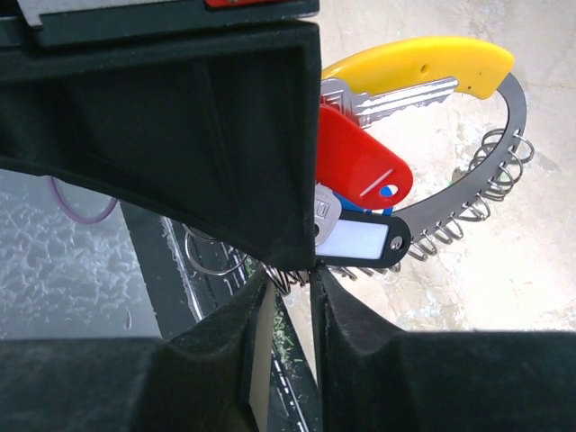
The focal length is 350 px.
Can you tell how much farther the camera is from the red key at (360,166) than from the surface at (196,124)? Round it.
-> 0.02 metres
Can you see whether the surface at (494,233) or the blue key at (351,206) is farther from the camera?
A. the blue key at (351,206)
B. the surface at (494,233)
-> B. the surface at (494,233)
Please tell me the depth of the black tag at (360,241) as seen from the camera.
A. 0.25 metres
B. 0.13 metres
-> B. 0.13 metres
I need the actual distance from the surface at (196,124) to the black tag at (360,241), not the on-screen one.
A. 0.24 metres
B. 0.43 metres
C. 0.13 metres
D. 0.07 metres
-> D. 0.07 metres
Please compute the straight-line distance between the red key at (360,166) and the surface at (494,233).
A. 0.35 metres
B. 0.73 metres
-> A. 0.35 metres
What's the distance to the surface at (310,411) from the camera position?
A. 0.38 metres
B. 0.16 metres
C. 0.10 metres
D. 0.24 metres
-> A. 0.38 metres
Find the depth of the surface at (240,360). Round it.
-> 0.06 metres
